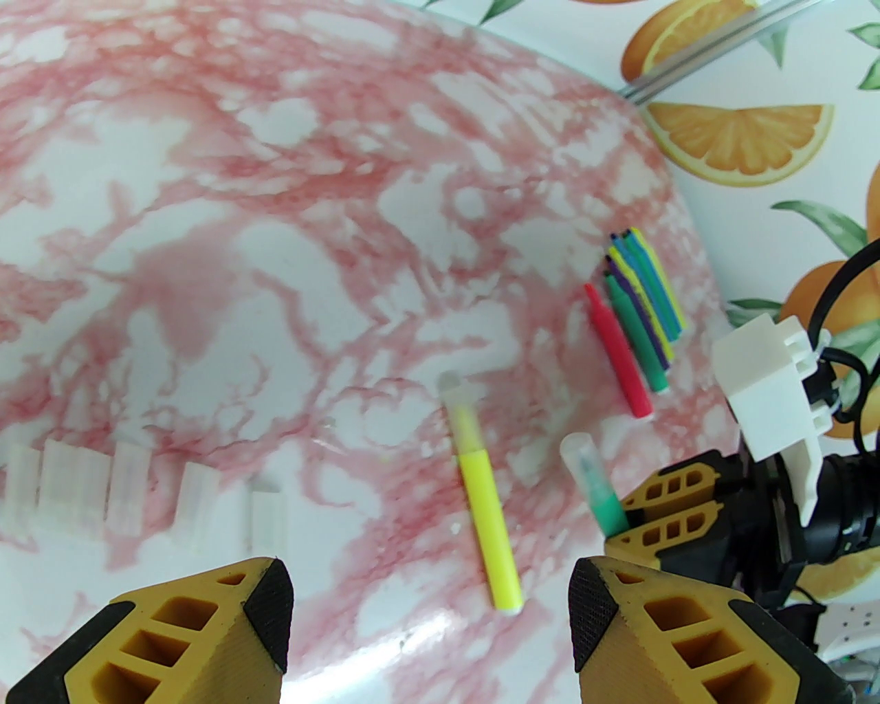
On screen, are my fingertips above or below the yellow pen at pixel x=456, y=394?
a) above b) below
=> b
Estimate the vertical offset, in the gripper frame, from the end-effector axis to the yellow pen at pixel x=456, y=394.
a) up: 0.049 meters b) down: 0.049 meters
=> b
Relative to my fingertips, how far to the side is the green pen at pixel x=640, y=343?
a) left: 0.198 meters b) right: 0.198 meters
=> b
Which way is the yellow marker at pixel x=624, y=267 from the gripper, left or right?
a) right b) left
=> a
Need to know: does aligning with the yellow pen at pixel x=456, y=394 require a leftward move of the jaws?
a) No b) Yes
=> a
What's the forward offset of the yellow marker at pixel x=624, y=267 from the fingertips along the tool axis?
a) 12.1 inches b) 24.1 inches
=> a
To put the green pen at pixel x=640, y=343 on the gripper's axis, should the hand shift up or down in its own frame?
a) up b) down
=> b
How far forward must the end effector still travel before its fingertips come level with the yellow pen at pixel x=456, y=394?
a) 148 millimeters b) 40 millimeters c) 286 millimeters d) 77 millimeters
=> a
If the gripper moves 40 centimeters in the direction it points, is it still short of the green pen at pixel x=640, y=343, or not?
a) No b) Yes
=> a
